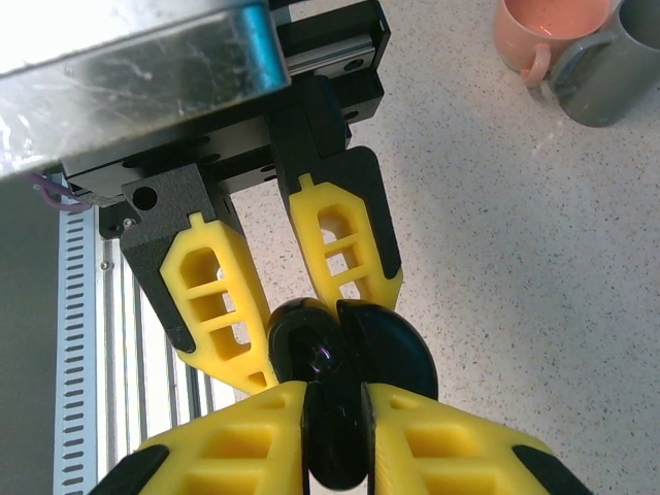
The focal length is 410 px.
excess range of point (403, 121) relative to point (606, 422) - 4.5 inches
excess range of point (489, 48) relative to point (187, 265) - 15.4 inches
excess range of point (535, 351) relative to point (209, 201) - 10.6 inches
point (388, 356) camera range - 4.1 inches
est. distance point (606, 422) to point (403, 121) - 14.8 inches
